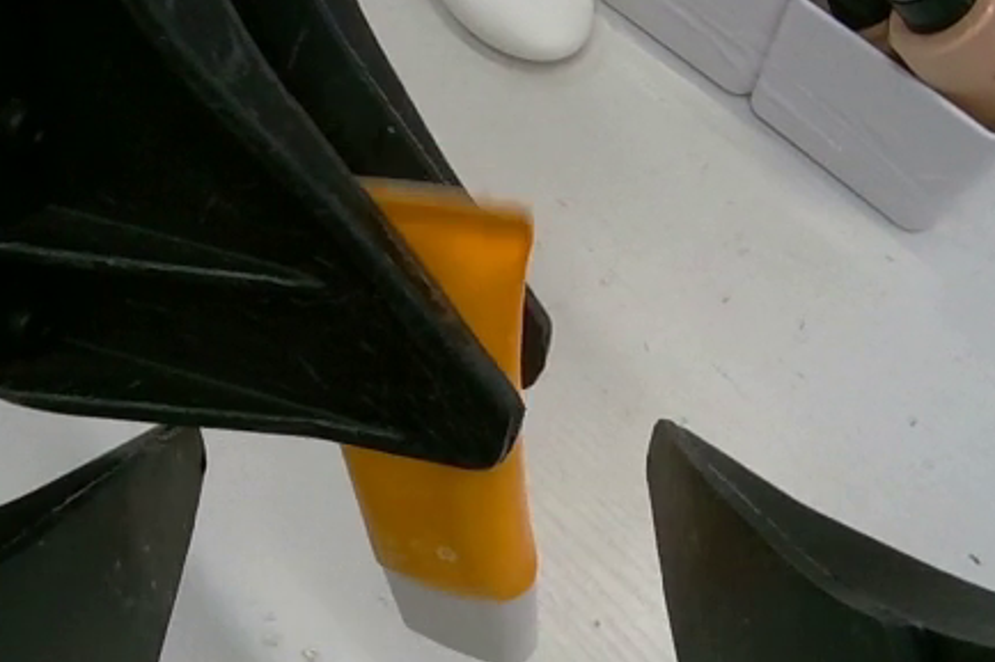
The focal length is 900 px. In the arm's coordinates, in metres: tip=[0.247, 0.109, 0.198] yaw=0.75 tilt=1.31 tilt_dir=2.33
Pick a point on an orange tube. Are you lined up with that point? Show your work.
Orange tube: pixel (450, 475)
Where the gripper would land, going straight down: (423, 447)
Error right in the image ≈ 0.005 m
Error up in the image ≈ -0.005 m
Image right, in the arm's axes = (cos(yaw), sin(yaw)) = (cos(0.75), sin(0.75)) = (0.732, 0.682)
Image up, in the arm's axes = (-sin(yaw), cos(yaw)) = (-0.682, 0.732)
Move = error right × image right + error up × image up = 0.005 × (0.732, 0.682) + (-0.005) × (-0.682, 0.732) = (0.007, 0.000) m
Target = tip + move = (0.247, 0.109) + (0.007, 0.000) = (0.254, 0.109) m
Length of the move = √(0.007² + 0.000²) = 0.007 m
Lined up (within 0.02 m)? 0.007 < 0.02, so yes
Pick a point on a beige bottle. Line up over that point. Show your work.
Beige bottle: pixel (966, 26)
Where the gripper would land, going straight down: (423, 447)
Error right in the image ≈ 0.161 m
Error up in the image ≈ 0.162 m
Image right, in the arm's axes = (cos(yaw), sin(yaw)) = (cos(0.75), sin(0.75)) = (0.732, 0.682)
Image up, in the arm's axes = (-sin(yaw), cos(yaw)) = (-0.682, 0.732)
Move = error right × image right + error up × image up = 0.161 × (0.732, 0.682) + 0.162 × (-0.682, 0.732) = (0.007, 0.228) m
Target = tip + move = (0.247, 0.109) + (0.007, 0.228) = (0.254, 0.337) m
Length of the move = √(0.007² + 0.228²) = 0.228 m
Already lined up (within 0.02 m)? 0.228 ≥ 0.02, so no
